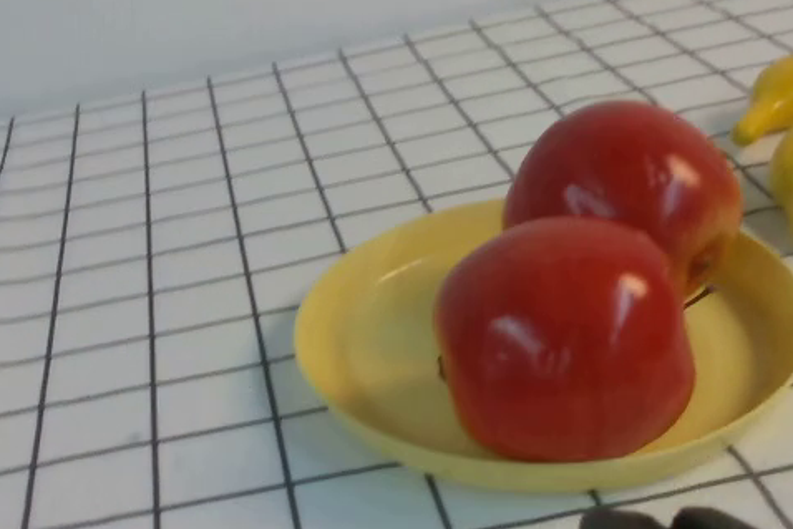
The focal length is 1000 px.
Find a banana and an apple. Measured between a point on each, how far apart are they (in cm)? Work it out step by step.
Banana: pixel (778, 93), depth: about 48.2 cm
Apple: pixel (561, 334), depth: about 28.2 cm
Gap in the image plane: about 20.3 cm
Depth gap = 48.2 - 28.2 = 20.0 cm
Distance = sqrt(gap in the image plane^2 + depth gap^2) = sqrt(20.3^2 + 20.0^2) = 28.5 cm
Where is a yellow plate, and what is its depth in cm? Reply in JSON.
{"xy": [365, 347], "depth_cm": 40.8}
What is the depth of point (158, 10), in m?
0.72
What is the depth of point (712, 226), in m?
0.35
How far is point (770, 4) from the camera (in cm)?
63.5
